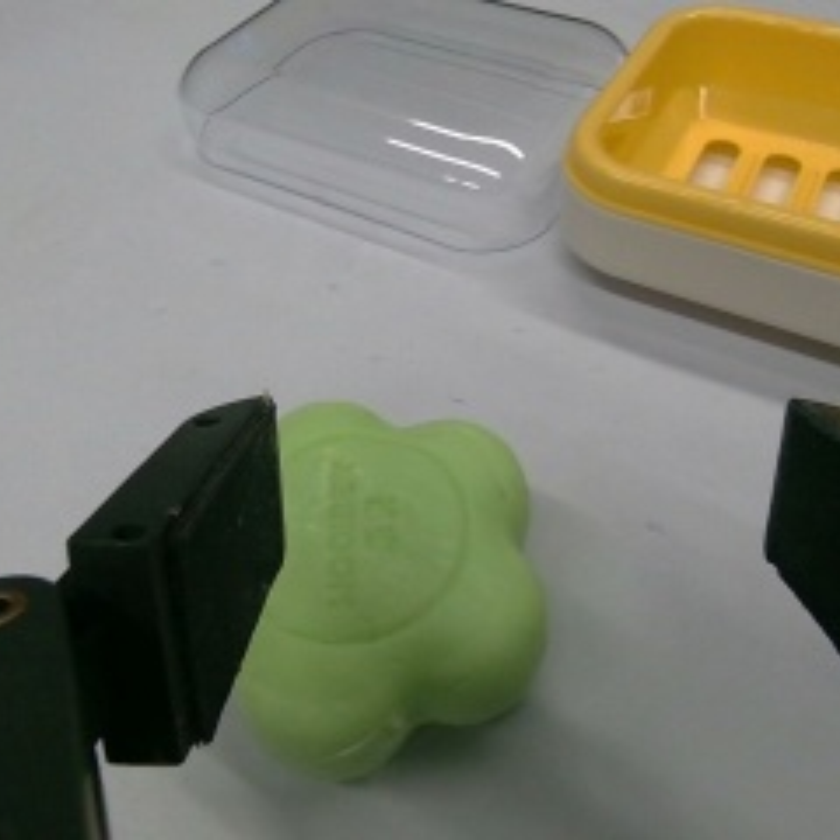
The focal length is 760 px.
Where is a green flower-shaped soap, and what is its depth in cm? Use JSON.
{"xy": [400, 579], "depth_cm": 11.7}
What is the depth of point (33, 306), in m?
0.211
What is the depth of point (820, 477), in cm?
9.0
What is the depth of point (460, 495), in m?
0.126
